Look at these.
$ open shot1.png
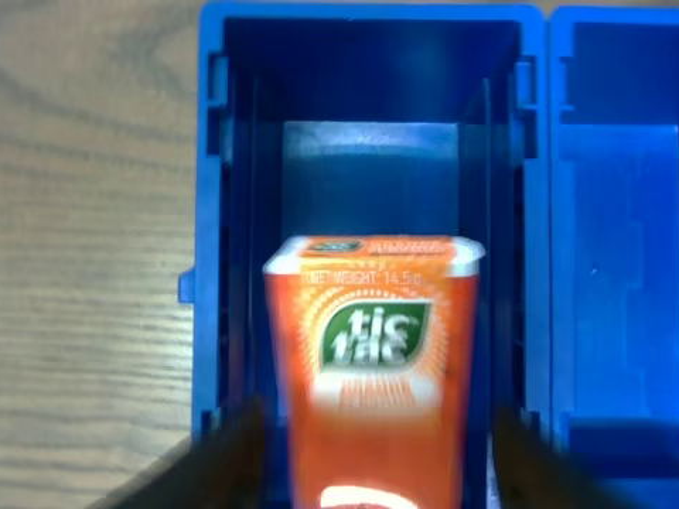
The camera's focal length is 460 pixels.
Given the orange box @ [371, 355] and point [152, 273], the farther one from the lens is point [152, 273].
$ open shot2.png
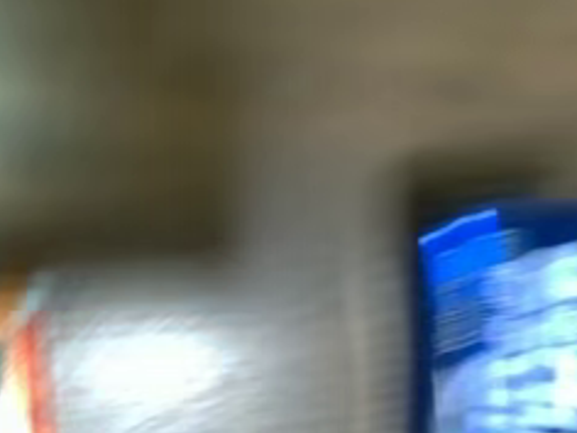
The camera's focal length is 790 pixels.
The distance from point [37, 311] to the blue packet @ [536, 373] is 10.1 cm.
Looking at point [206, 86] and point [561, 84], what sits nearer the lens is point [206, 86].
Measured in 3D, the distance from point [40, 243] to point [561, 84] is 11.9 cm.
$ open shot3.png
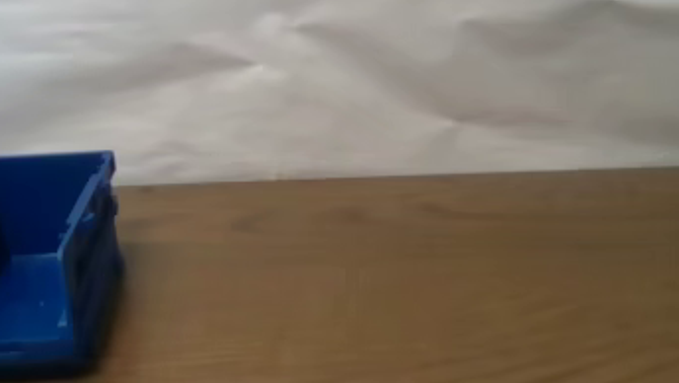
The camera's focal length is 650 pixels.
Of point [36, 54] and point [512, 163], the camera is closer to point [36, 54].
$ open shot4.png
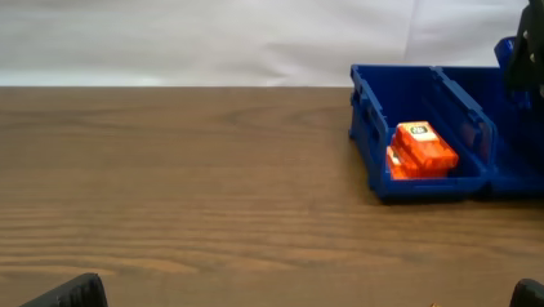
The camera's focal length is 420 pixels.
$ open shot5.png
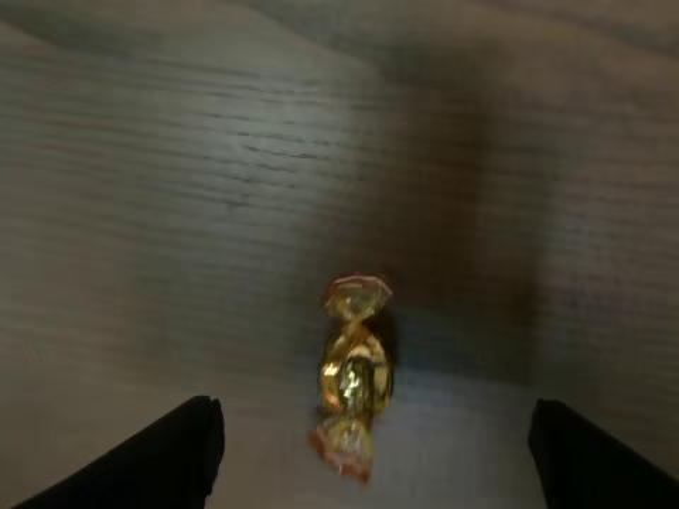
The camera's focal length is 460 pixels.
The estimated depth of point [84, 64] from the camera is 12.2 cm.
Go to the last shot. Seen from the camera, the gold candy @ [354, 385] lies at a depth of 11.4 cm.
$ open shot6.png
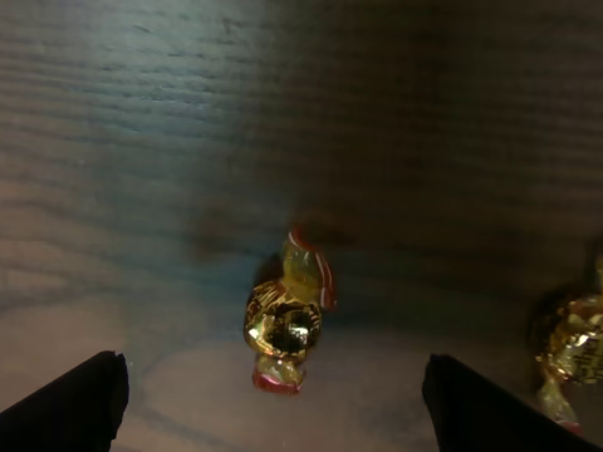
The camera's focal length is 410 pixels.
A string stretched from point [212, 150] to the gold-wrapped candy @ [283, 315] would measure 4.8 cm.
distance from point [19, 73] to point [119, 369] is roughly 7.8 cm
